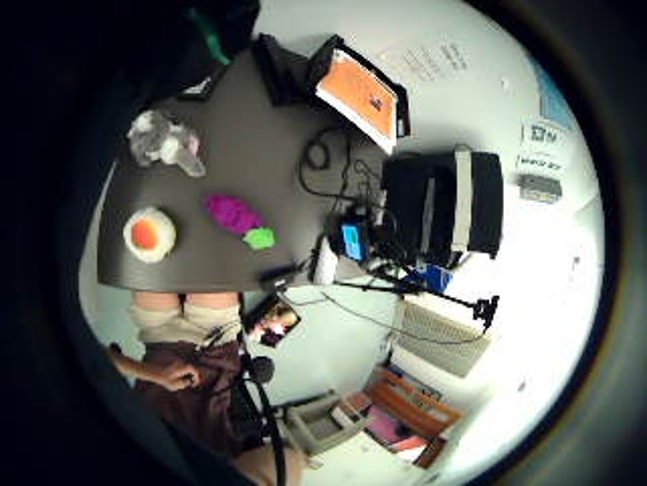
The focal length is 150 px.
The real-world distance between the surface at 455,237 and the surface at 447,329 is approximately 2.106 m.
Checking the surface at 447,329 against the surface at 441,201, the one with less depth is the surface at 441,201.
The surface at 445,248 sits 0.741 m from the camera.
